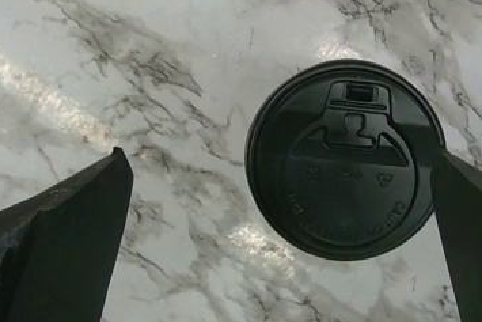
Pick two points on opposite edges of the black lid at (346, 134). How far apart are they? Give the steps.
Real span ~ 8.7 cm
Opposite edges: (325, 257), (359, 62)
Apparent span = sqrt((359 - 325)**2 + (257 - 62)**2) = 198 px
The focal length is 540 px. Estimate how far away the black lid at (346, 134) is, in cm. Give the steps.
Depth = focal length * real span / apparent span = 540 * 8.7 / 198 = 23.7 cm
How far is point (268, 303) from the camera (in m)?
0.352
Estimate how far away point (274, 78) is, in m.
0.345
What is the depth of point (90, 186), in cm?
12.2
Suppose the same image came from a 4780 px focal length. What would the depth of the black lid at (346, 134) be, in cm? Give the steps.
Depth = focal length * real span / apparent span = 4780 * 8.7 / 198 = 210.0 cm
